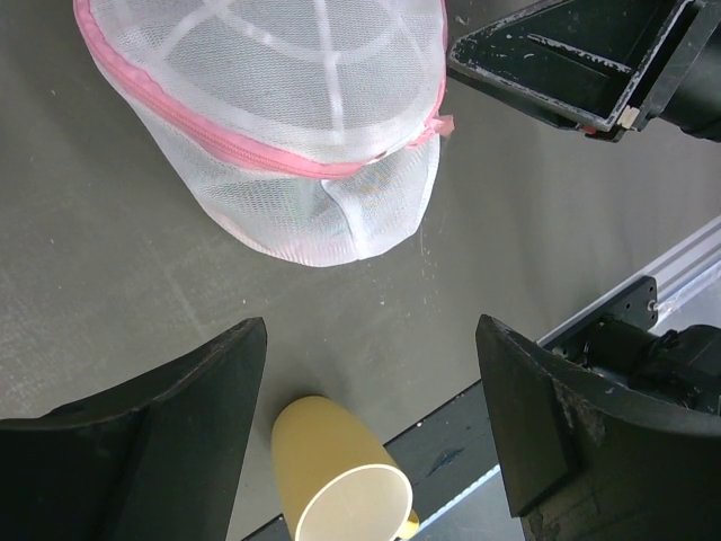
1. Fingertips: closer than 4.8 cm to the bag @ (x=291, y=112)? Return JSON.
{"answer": false}
